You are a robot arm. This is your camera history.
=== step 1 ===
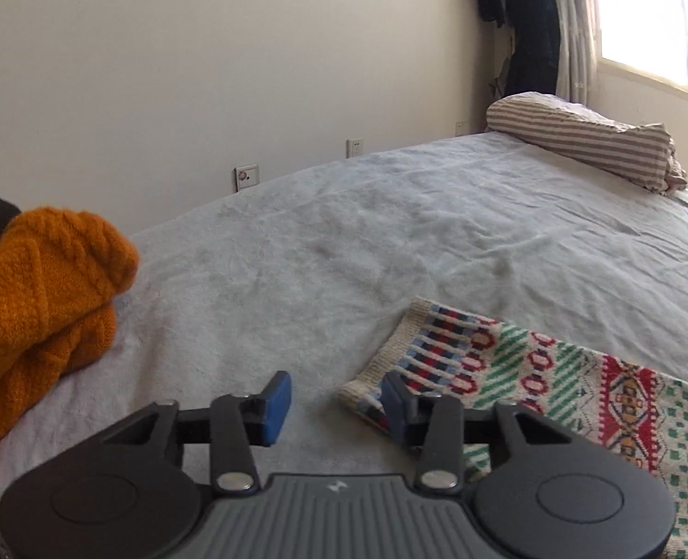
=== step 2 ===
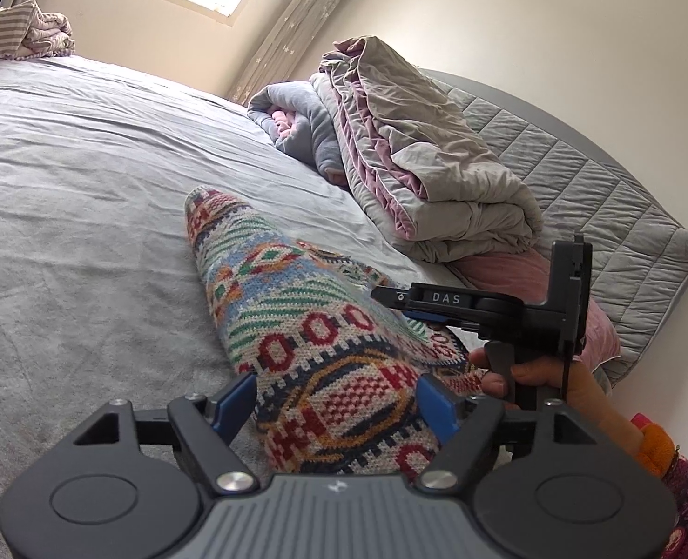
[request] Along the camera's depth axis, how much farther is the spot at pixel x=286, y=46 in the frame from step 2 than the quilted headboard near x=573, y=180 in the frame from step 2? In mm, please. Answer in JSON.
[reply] {"answer_mm": 1032}
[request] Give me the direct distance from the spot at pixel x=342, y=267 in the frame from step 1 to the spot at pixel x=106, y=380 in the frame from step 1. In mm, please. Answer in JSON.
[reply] {"answer_mm": 205}
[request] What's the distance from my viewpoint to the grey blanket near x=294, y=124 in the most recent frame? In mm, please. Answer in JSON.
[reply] {"answer_mm": 968}
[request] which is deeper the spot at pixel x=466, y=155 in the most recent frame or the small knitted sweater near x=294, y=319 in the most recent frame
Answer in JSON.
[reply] {"answer": "spot at pixel x=466, y=155 in the most recent frame"}
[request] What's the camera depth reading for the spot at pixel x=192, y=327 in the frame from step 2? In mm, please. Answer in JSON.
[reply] {"answer_mm": 211}
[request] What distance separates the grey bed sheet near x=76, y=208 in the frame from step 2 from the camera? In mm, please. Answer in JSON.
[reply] {"answer_mm": 226}
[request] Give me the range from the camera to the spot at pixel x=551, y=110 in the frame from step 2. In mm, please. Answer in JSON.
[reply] {"answer_mm": 1039}
